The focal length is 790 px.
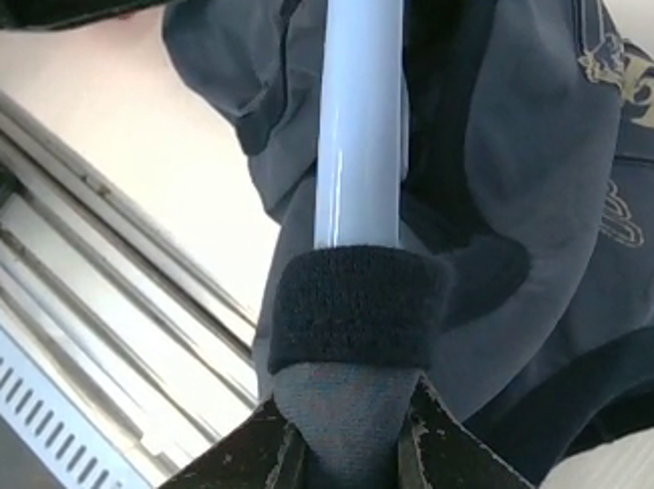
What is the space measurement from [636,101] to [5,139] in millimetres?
428

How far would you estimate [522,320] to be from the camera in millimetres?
195

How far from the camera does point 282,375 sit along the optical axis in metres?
0.11

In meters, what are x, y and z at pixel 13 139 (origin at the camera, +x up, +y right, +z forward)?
(0.072, -0.217, 0.559)

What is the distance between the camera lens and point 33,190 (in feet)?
1.78

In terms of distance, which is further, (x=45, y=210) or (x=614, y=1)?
(x=45, y=210)

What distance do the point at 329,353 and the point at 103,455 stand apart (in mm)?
407

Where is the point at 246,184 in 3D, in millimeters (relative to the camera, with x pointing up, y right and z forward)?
(36, -48, 478)

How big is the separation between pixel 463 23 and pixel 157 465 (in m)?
0.36

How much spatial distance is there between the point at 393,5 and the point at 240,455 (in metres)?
0.07

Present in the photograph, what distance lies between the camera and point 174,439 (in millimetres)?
458

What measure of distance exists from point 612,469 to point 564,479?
0.02 meters

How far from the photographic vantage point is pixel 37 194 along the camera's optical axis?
54.0cm

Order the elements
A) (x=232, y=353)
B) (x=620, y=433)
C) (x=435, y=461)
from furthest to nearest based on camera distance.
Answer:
(x=232, y=353), (x=620, y=433), (x=435, y=461)

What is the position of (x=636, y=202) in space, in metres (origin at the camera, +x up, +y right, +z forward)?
(0.016, 0.121, 0.299)

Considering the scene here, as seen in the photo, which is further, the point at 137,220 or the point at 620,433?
the point at 137,220

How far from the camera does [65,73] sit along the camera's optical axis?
55.5 cm

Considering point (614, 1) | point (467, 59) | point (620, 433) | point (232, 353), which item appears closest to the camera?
point (467, 59)

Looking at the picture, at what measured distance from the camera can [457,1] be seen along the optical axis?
164 mm

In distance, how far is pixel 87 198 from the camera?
1.718 ft

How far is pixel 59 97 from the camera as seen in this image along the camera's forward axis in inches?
21.72

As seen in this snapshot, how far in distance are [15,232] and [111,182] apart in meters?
0.08

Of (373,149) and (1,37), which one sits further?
(1,37)
